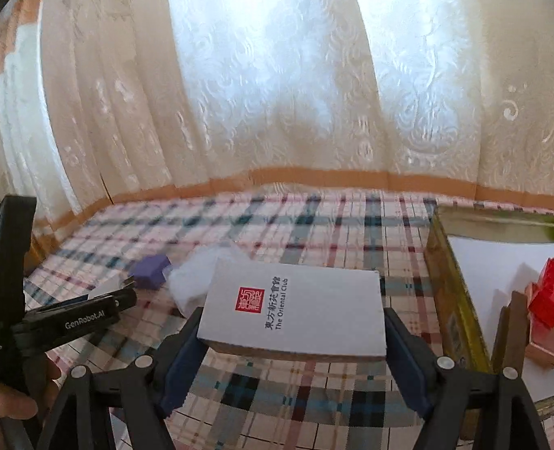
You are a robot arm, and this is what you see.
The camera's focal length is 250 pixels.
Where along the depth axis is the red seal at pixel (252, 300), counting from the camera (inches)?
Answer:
3.9 in
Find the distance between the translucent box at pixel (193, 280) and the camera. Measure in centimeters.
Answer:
21.3 cm
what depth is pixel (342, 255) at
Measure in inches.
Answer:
9.7 in
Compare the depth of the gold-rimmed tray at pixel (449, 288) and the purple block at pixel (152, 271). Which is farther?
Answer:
The purple block
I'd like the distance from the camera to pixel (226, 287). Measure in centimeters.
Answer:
10.5 cm
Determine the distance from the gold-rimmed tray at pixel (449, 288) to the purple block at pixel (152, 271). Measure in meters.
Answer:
0.264 m
